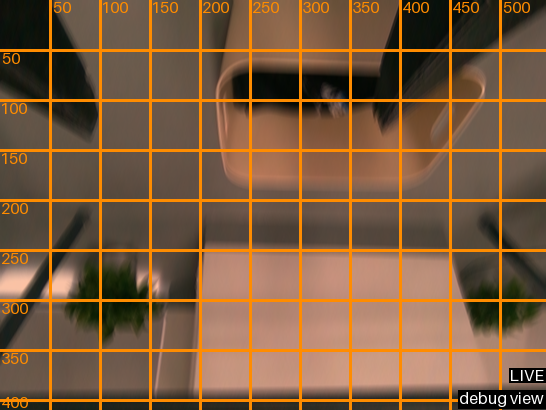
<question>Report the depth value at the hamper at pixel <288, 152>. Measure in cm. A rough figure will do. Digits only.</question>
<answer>65</answer>
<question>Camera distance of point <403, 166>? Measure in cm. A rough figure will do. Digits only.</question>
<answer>62</answer>
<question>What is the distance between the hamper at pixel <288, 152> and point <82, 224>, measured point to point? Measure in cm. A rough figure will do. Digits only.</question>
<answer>83</answer>
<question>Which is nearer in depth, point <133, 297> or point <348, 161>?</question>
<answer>point <348, 161></answer>
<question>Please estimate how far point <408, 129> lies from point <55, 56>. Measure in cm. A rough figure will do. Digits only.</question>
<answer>63</answer>
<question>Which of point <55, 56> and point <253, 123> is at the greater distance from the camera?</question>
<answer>point <253, 123></answer>
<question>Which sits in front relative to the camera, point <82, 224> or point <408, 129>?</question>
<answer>point <408, 129></answer>
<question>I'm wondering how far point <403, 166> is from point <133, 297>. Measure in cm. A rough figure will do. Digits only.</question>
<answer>121</answer>
